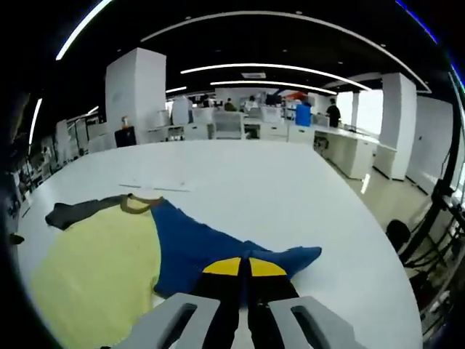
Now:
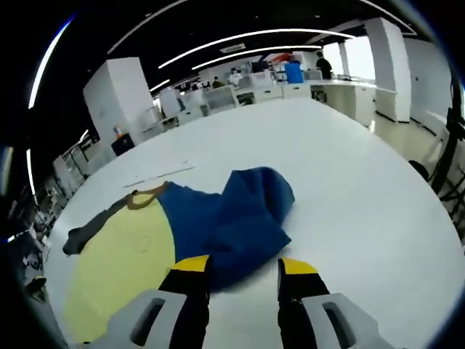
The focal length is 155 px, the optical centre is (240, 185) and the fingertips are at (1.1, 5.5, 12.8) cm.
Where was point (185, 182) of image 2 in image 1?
[179, 203]
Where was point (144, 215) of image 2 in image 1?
[136, 221]
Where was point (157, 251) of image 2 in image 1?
[143, 259]
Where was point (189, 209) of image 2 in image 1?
[180, 231]
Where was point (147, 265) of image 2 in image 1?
[132, 268]
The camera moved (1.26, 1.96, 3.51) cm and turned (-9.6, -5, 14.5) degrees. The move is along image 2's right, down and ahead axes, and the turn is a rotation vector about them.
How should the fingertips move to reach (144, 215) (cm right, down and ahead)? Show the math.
In image 1: (136, 221)
Lens distortion: too large to triangulate
Estimated depth ~ 24.1 cm
Right of the camera ~ -17.6 cm
Down from the camera ~ 5.4 cm
From the fingertips = (right, down, depth) - fingertips = (-17.6, 5.4, 24.1) - (1.1, 5.5, 12.8) = (-18.7, -0.1, 11.3) cm
Is that point where the fingertips would close? no
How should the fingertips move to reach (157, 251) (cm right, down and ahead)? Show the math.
In image 1: (143, 259)
Lens distortion: too large to triangulate
Estimated depth ~ 17.4 cm
Right of the camera ~ -11.4 cm
Down from the camera ~ 9.0 cm
From the fingertips = (right, down, depth) - fingertips = (-11.4, 9.0, 17.4) - (1.1, 5.5, 12.8) = (-12.5, 3.5, 4.6) cm
Is that point where the fingertips would close? no
